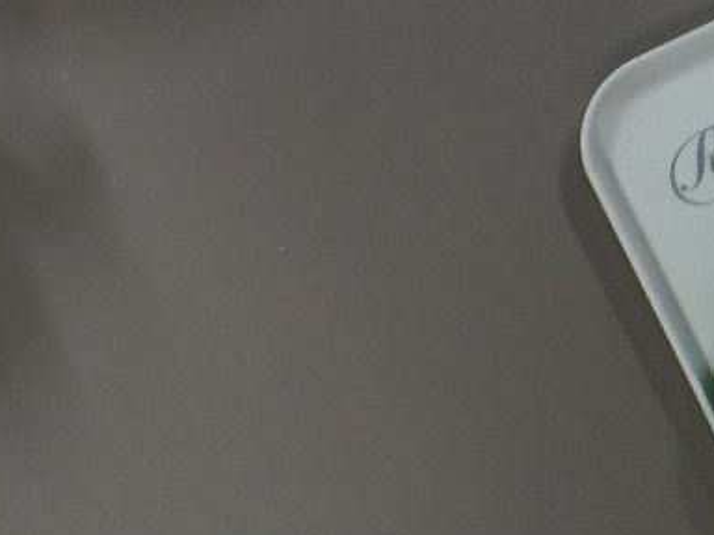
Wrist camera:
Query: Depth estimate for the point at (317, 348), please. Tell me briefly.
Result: 36.1 cm, roughly.
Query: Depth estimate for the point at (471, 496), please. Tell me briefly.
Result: 35.2 cm, roughly.
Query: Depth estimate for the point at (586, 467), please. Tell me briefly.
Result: 34.9 cm, roughly.
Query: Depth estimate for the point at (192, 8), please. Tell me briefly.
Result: 37.2 cm, roughly.
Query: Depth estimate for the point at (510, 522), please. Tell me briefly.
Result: 35.1 cm, roughly.
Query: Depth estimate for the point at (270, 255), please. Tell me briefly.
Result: 36.4 cm, roughly.
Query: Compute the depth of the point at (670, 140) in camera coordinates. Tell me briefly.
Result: Somewhere near 35.2 cm.
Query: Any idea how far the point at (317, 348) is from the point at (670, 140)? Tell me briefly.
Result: My estimate is 16.3 cm.
